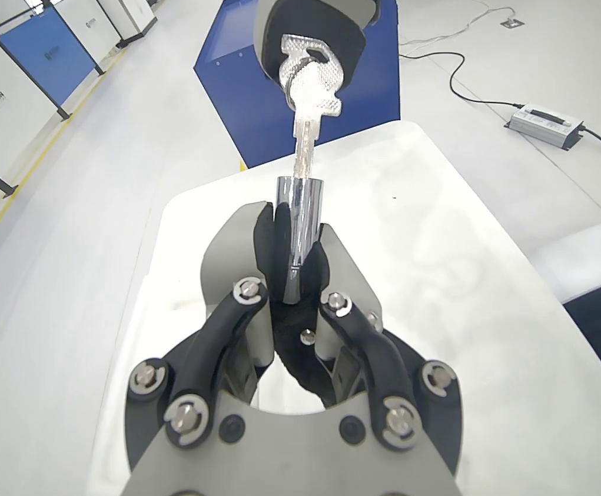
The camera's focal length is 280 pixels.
When the blue cabinet @ (229, 68) and the silver key @ (313, 80) are compared by camera distance, the farther is the blue cabinet.
The z-distance from the camera to the chrome lock cylinder @ (298, 232) is 11.0 cm.
Point (550, 202) and the blue cabinet @ (229, 68) sit about 122.6 cm from each other.
